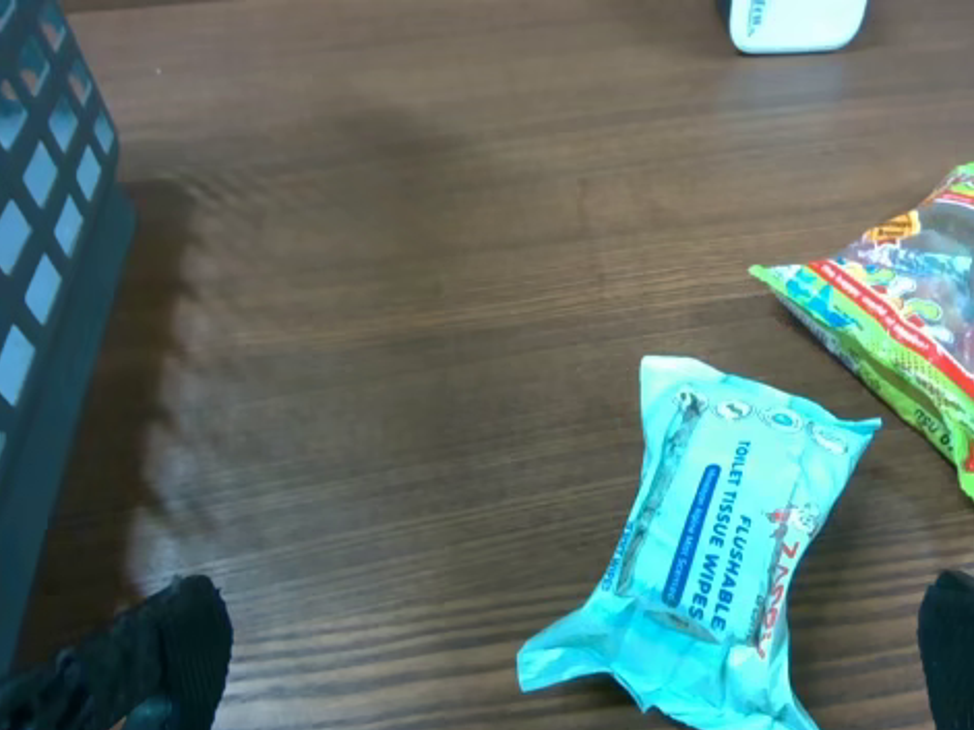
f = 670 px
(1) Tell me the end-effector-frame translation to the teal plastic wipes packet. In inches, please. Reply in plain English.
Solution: My fingers reach the teal plastic wipes packet once I move 1.0 inches to the right, 2.4 inches down and 2.2 inches forward.
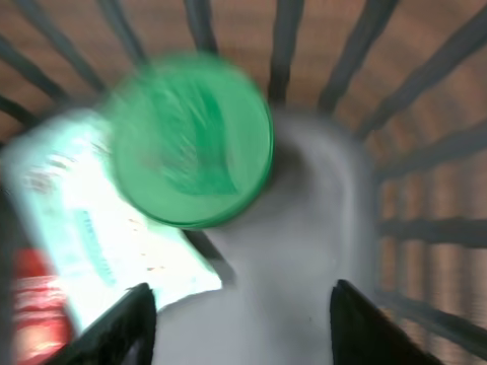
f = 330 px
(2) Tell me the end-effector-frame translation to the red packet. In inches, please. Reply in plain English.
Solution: My fingers reach the red packet once I move 4.7 inches to the left, 3.5 inches down and 2.6 inches forward.
